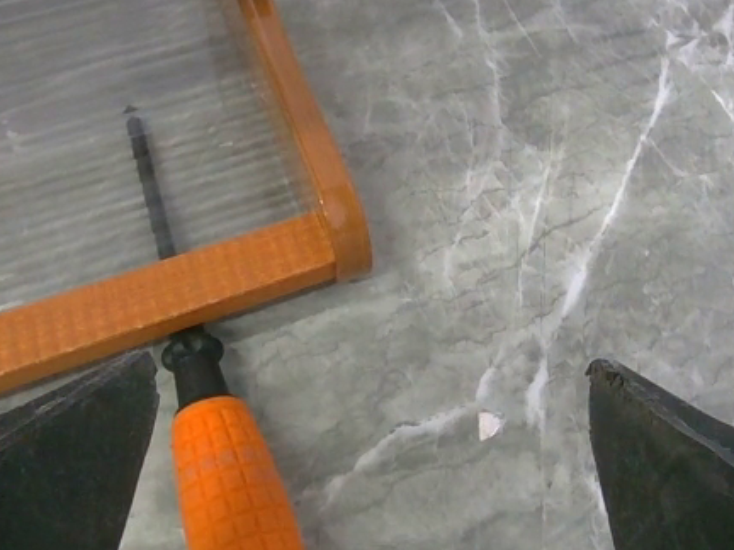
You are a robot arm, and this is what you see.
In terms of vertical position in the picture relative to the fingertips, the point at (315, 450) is further down.
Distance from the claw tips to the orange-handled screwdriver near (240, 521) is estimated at 2.3 in.
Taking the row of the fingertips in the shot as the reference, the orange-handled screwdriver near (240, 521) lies below it.
